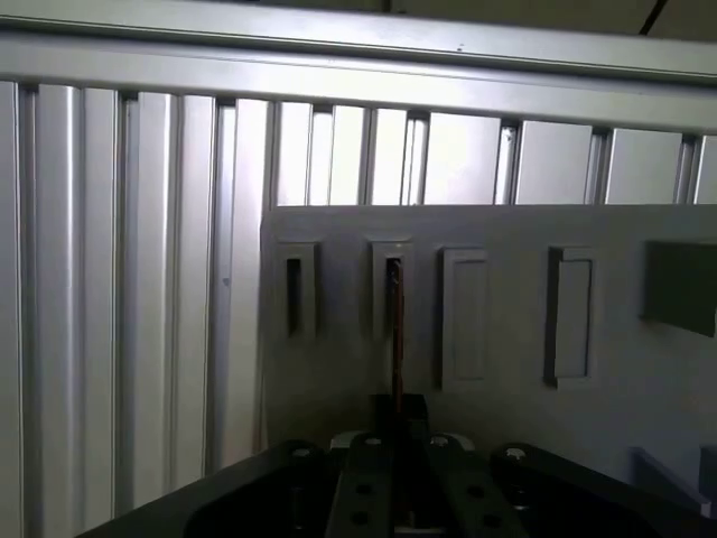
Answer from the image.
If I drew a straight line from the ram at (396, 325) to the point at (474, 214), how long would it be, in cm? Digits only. 5.6
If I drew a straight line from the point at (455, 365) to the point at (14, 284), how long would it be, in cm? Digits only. 18.7
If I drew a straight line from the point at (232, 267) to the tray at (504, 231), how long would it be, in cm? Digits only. 11.4
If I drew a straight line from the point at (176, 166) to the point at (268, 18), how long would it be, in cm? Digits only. 7.0
